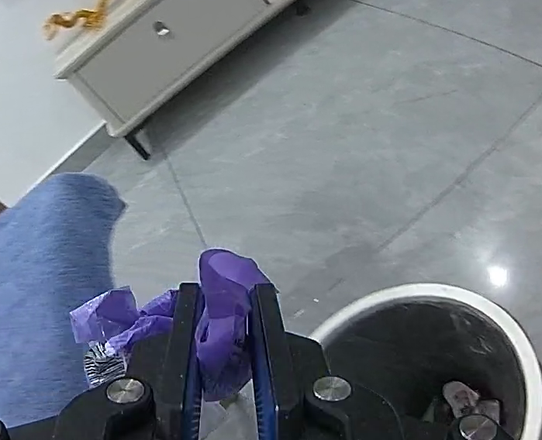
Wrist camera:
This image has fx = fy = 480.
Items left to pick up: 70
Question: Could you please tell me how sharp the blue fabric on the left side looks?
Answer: Somewhat soft and blurry.

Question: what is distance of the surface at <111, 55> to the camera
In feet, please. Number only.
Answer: 4.2

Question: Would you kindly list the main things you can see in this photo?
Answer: I can see a black gripper holding a crumpled purple item, a round bin with a white rim, a blue fabric surface, a pale cabinet and a grey tiled floor.

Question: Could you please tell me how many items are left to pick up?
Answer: There are 70 items left to pick up.

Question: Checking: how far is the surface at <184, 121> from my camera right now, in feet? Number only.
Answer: 5.0

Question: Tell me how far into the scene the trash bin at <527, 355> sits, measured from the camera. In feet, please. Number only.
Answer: 1.1

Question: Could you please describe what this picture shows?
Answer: A gripper is holding a crumpled purple wrapper-like item beside an open round bin on a grey tiled floor, with blue fabric and a light-coloured cabinet nearby.

